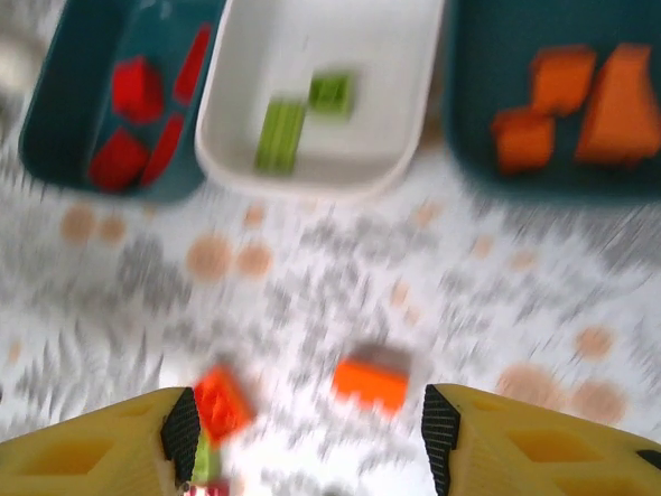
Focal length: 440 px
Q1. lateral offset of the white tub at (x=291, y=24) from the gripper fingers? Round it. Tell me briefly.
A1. That's 1 cm to the left.

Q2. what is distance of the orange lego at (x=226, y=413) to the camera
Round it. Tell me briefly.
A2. That's 32 cm.

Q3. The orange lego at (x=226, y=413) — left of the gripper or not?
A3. Yep

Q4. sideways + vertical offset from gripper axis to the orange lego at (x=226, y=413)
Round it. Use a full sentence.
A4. It's 6 cm to the left and 18 cm down in the gripper's frame.

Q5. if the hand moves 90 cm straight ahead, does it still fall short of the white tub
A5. Nope

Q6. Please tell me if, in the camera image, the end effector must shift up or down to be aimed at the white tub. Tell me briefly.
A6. Go up.

